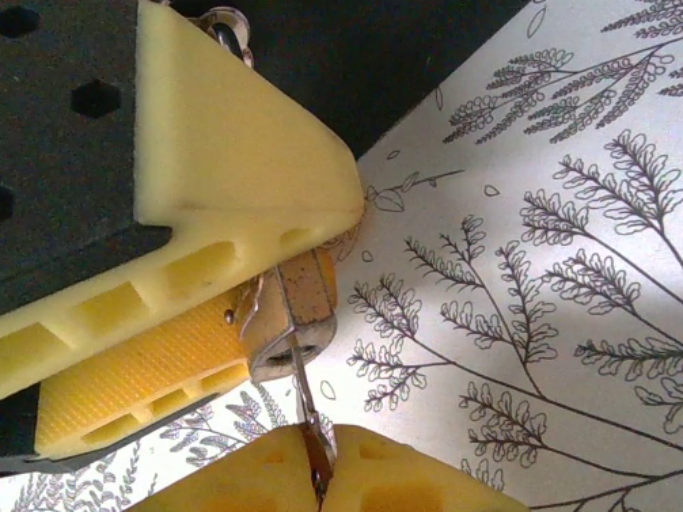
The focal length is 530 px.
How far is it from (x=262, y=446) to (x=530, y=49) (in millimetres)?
108

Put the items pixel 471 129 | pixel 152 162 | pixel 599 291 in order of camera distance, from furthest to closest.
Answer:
pixel 471 129 > pixel 599 291 > pixel 152 162

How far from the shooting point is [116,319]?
87mm

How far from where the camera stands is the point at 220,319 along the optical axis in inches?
4.99

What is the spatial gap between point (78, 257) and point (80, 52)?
1.15 inches

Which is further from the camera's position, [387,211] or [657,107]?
[387,211]

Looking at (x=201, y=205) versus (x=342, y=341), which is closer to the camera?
(x=201, y=205)

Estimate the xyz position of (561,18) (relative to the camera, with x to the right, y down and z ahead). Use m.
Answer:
(0.051, -0.055, 0.125)

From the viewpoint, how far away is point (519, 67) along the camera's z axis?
0.13m

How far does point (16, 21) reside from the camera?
7.2cm

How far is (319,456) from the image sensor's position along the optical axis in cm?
7.9

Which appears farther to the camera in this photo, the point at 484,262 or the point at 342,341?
the point at 342,341

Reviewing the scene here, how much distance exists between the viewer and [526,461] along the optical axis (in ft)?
0.32

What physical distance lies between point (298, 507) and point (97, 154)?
5.2 centimetres

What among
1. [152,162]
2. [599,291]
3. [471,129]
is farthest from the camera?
[471,129]

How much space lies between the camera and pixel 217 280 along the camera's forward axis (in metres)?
0.10

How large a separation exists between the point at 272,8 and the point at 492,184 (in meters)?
0.07

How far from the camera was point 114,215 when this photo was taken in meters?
0.07

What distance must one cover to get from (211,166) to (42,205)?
2.3 centimetres

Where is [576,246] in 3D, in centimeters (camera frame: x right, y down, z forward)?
(4.5, -0.2, 10.5)

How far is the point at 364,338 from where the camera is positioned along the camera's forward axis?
0.14 m

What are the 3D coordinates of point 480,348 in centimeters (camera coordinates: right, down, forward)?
(2.9, 1.9, 11.2)

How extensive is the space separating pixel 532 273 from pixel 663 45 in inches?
1.99
